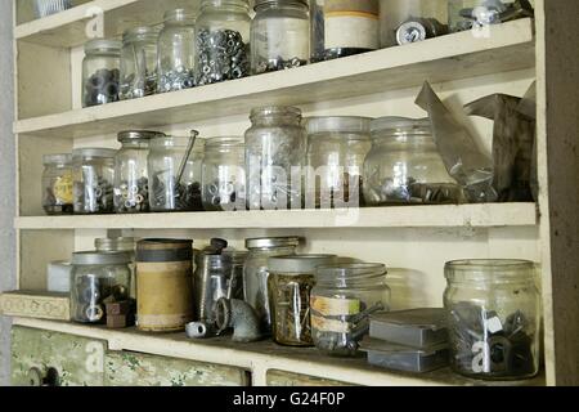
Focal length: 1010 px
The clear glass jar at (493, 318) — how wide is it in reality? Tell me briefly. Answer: About 0.11 m, judging by the image.
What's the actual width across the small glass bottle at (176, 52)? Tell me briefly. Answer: About 0.05 m, judging by the image.
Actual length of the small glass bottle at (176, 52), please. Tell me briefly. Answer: 0.12 m or so.
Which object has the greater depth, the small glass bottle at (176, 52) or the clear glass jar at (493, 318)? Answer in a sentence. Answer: The small glass bottle, it's more distant.
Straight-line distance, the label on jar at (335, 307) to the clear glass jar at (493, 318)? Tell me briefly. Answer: Looks like 0.20 m.
